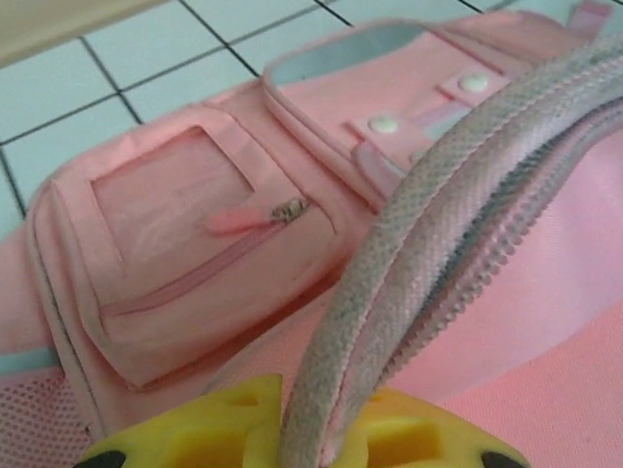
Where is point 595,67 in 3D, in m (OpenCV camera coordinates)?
(0.037, -0.022, 0.067)

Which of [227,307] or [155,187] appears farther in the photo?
[155,187]

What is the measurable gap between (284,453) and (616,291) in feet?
0.55

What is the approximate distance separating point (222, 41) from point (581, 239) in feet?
1.12

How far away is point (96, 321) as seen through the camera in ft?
0.66

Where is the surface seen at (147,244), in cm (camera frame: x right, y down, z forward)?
(-7.6, 0.5, 22.7)

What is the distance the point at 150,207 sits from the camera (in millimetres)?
240

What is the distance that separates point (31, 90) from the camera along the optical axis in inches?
15.50

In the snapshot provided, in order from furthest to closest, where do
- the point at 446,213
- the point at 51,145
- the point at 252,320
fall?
the point at 51,145 → the point at 252,320 → the point at 446,213

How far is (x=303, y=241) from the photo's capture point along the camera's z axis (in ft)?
0.71

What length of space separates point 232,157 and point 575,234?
0.16 m

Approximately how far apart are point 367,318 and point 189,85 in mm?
368

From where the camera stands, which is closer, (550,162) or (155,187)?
(550,162)

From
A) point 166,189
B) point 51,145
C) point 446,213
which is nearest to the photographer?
point 446,213

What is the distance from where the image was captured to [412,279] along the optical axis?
0.203ft

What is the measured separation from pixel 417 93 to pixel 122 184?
165mm

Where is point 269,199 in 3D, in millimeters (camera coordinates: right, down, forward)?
(-20, -16, 235)

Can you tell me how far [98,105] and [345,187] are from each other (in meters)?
0.24

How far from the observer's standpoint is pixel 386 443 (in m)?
0.07

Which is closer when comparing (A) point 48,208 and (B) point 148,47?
(A) point 48,208

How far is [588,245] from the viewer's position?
187 mm

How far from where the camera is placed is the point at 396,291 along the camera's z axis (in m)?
0.06

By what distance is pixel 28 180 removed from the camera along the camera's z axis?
13.32 inches
